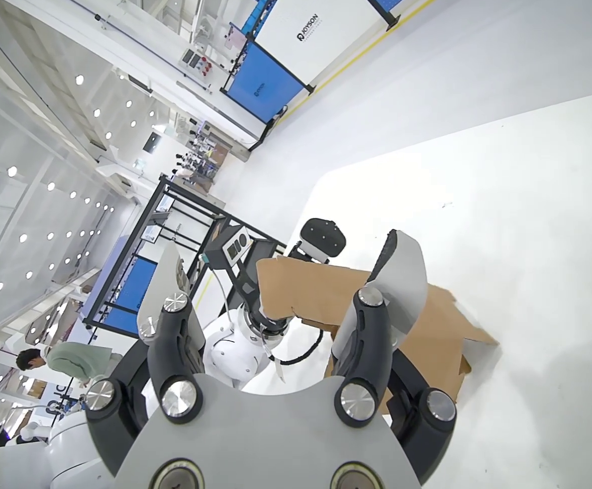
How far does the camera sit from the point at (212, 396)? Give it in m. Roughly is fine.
0.06 m.
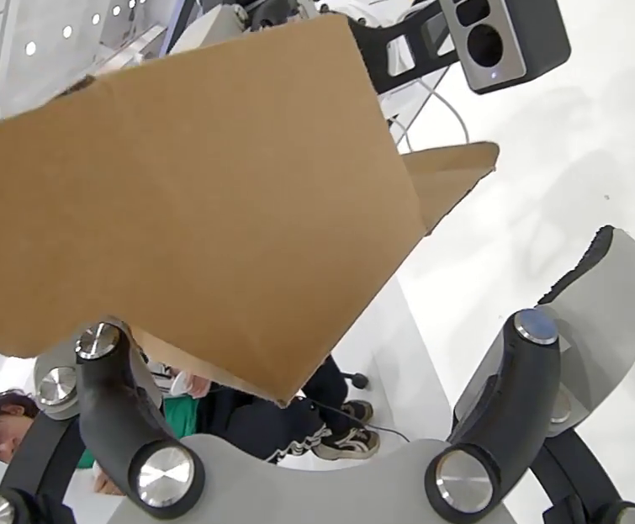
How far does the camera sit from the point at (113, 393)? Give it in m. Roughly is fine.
0.08 m.
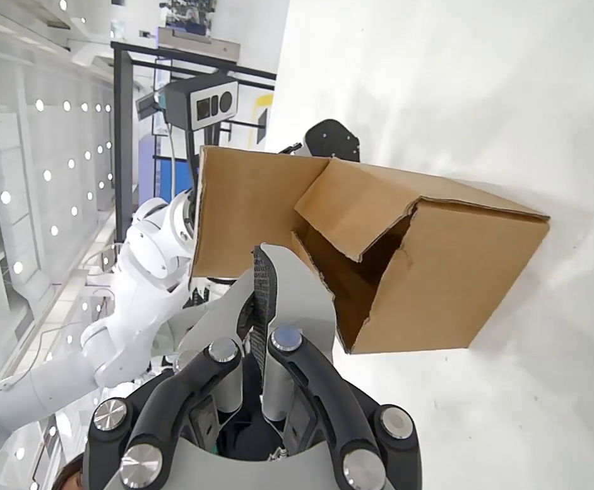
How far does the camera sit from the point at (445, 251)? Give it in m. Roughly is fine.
0.14 m.
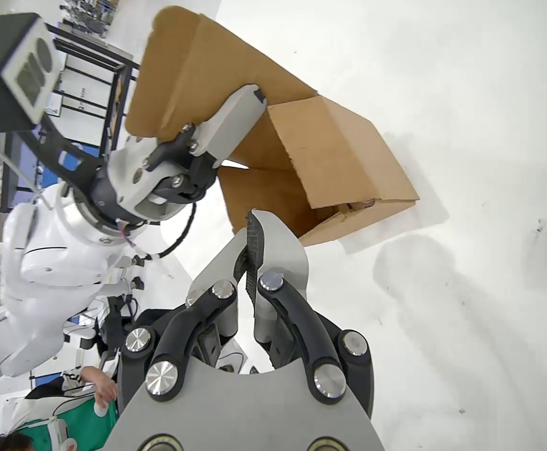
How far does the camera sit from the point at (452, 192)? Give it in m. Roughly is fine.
0.18 m.
